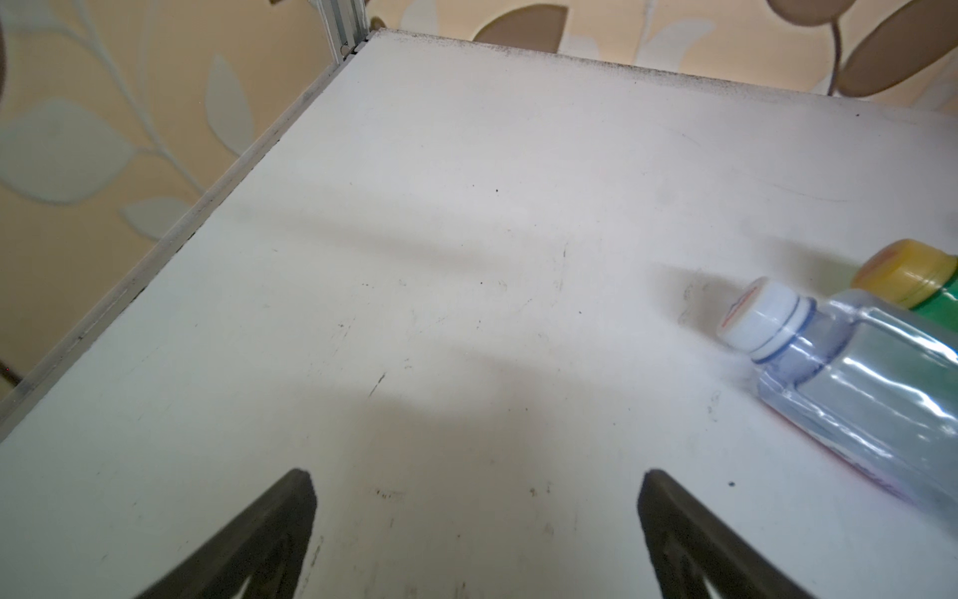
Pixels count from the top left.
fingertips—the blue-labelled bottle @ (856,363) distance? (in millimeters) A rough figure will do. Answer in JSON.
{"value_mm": 146}
